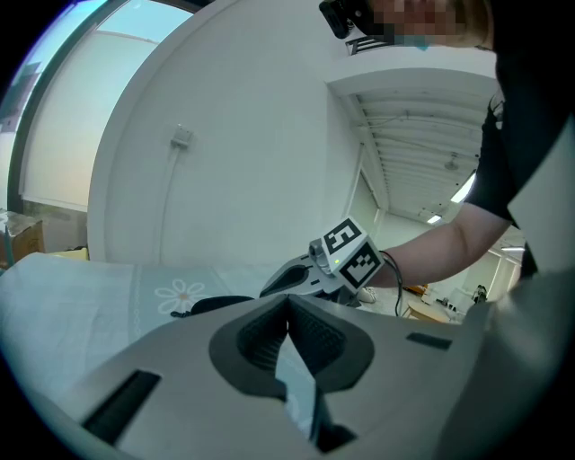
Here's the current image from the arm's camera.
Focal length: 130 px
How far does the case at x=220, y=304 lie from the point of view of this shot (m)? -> The camera is 0.267 meters from the case at x=220, y=304.
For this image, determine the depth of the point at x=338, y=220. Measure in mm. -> Depth: 1694 millimeters.
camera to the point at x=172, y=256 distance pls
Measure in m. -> It's 0.559 meters away.
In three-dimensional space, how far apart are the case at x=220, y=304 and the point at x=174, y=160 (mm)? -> Close to 615 millimeters.
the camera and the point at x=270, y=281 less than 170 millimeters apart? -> No
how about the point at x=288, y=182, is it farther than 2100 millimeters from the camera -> No
